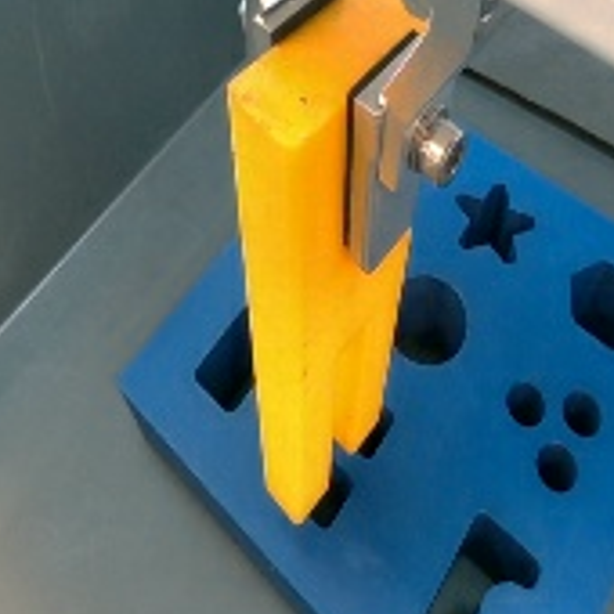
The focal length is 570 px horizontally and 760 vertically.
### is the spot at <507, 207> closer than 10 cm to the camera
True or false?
false

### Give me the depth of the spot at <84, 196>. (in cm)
39 cm

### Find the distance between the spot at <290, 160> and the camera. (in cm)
11 cm

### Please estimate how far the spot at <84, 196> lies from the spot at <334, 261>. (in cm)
30 cm

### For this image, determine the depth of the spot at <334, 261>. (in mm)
144 mm

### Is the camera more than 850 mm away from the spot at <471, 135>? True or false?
false

